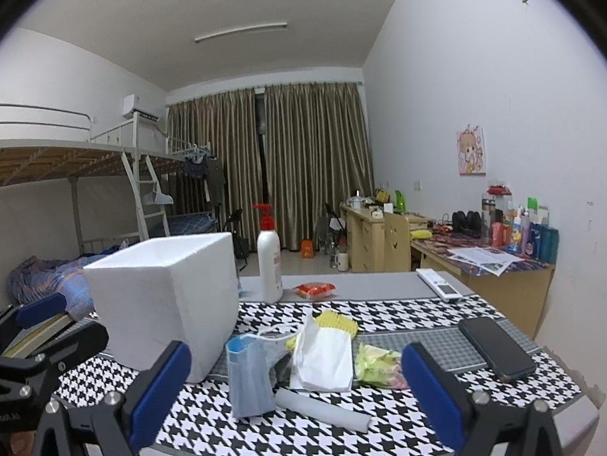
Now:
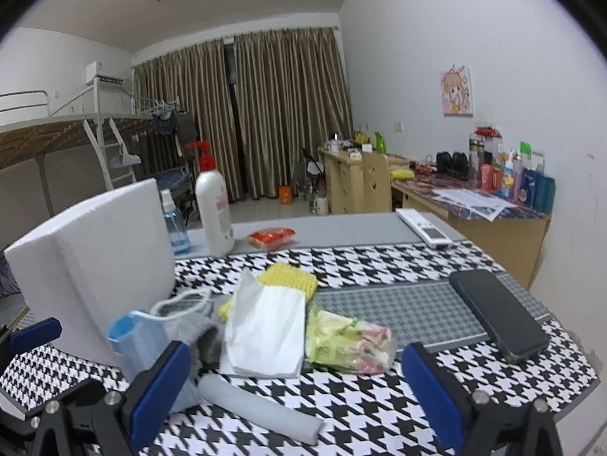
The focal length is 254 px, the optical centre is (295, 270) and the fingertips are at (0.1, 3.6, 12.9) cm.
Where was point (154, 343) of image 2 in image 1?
[258, 358]
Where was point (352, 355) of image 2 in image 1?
[389, 375]
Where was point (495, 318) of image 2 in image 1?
[492, 351]
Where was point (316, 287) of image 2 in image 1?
[357, 330]
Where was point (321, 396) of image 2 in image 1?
[367, 403]
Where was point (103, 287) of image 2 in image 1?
[199, 315]
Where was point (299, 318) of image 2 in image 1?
[347, 350]
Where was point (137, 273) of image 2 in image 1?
[218, 308]
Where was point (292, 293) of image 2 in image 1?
[341, 333]
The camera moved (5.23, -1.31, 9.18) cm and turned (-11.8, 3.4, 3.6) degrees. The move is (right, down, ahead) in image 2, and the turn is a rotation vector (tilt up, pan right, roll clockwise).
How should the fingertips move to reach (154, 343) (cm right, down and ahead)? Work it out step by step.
In image 1: (258, 358)
Lens distortion: too large to triangulate
Depth ≈ 15.1 cm
Right of the camera ≈ -9.8 cm
Down from the camera ≈ 5.0 cm
Offset = (right, down, depth) - fingertips = (-9.8, 5.0, 15.1) - (0.1, 3.6, 12.9) = (-9.9, 1.4, 2.2) cm
Between the fingers? no
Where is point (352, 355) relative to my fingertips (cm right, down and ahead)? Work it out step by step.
In image 1: (389, 375)
Lens distortion: too large to triangulate
Depth ≈ 20.1 cm
Right of the camera ≈ 4.7 cm
Down from the camera ≈ 7.1 cm
Offset = (right, down, depth) - fingertips = (4.7, 7.1, 20.1) - (0.1, 3.6, 12.9) = (4.6, 3.5, 7.2) cm
Between the fingers? no
